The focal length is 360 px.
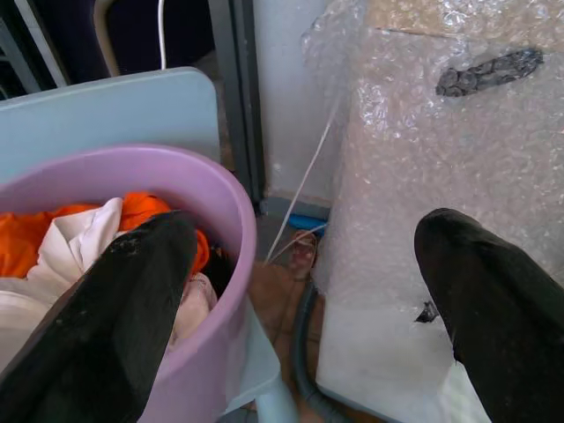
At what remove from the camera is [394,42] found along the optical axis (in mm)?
220

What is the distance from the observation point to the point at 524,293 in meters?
0.06

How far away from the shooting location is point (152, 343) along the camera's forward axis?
0.07 metres

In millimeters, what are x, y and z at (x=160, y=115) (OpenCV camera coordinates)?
(-180, -138, 513)

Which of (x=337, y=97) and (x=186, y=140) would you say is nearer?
(x=337, y=97)

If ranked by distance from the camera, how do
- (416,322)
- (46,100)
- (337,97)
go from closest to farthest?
(337,97) < (416,322) < (46,100)

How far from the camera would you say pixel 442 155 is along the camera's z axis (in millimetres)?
241

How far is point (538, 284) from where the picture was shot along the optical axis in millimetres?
65

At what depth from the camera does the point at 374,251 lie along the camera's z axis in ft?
1.03

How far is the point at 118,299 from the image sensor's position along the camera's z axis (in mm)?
62

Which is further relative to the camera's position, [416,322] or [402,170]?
[416,322]

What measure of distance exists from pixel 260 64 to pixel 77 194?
552 millimetres

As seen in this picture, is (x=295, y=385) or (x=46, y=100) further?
(x=295, y=385)

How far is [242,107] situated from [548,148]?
77.4cm

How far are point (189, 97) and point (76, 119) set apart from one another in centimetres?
15.2

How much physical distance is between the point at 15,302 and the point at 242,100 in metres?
0.69

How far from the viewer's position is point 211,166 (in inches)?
16.50

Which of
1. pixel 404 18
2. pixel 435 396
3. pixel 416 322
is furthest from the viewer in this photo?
pixel 435 396

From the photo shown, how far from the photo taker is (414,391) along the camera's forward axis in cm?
55.5

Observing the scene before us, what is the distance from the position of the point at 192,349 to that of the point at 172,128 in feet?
1.19

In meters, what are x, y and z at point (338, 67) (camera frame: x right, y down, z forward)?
(0.037, -0.100, 0.246)

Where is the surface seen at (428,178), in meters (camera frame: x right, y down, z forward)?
(0.102, -0.024, 0.254)
